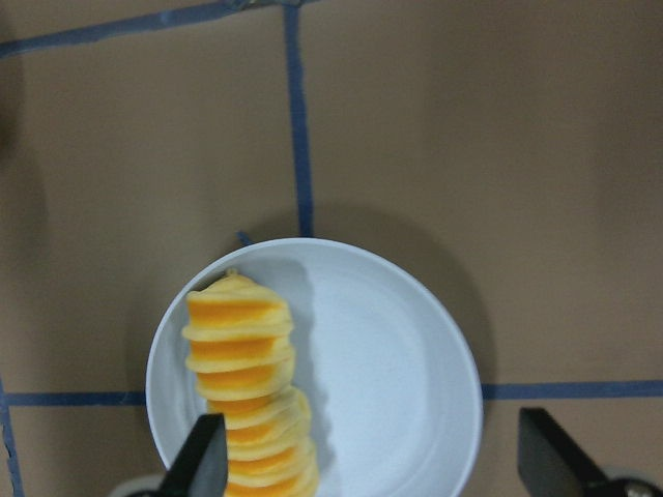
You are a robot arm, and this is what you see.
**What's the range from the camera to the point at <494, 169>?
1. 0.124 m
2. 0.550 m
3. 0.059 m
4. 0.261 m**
4.

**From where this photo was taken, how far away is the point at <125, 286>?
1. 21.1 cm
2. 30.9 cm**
2.

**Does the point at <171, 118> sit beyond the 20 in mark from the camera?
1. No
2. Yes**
1.

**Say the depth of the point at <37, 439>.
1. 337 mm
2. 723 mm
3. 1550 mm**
1.

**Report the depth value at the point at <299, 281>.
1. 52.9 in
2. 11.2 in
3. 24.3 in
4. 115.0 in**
2.

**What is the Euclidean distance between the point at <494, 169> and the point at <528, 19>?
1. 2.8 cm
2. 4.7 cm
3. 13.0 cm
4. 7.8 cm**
4.

